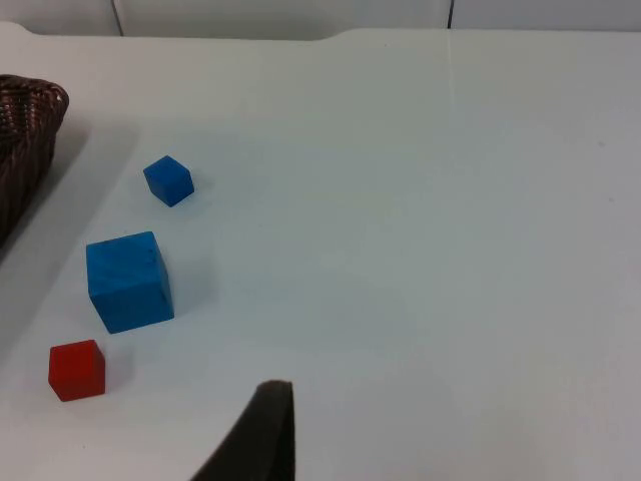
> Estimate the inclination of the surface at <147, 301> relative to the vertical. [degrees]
Around 1°
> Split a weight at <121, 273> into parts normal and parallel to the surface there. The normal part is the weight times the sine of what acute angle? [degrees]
Around 88°
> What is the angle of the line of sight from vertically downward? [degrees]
Around 42°
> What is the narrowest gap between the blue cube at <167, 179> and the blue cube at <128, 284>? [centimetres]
Around 7.8 centimetres
